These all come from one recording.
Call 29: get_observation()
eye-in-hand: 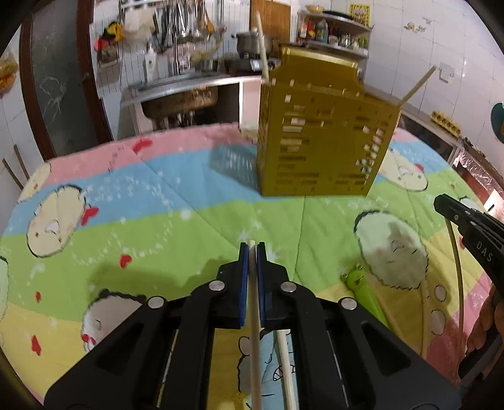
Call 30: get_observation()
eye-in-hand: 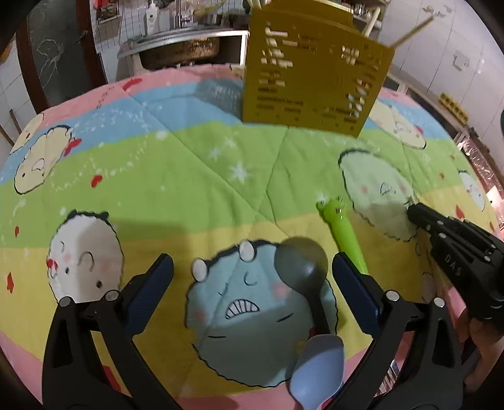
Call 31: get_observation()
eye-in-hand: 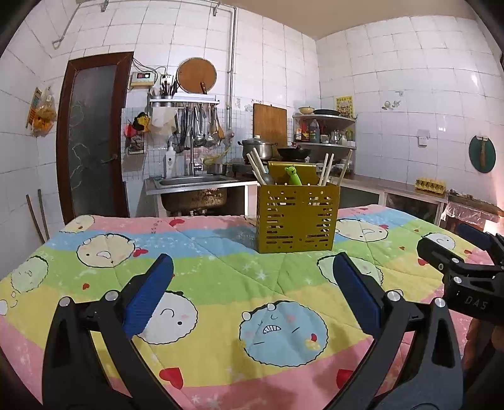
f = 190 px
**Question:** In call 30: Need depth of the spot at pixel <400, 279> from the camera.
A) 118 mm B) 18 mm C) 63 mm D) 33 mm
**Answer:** A

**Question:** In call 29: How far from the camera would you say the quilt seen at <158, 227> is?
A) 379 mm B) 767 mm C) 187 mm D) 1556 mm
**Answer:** C

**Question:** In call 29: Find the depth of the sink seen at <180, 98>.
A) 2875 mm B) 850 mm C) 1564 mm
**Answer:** B

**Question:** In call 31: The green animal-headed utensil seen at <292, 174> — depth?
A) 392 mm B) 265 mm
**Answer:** A

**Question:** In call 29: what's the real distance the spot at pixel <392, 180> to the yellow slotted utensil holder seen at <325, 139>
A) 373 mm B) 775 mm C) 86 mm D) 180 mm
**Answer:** D

